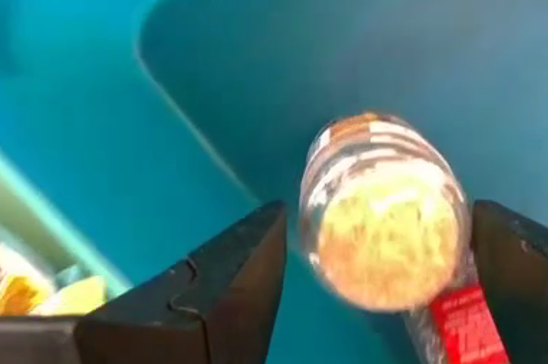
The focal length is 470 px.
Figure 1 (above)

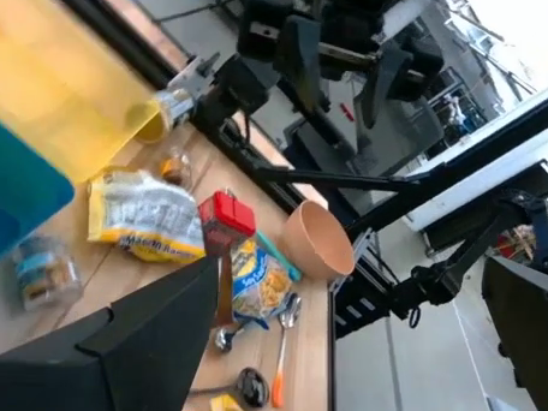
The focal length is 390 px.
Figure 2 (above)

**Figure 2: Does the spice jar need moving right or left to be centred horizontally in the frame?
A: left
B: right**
B

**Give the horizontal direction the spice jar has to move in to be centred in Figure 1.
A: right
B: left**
B

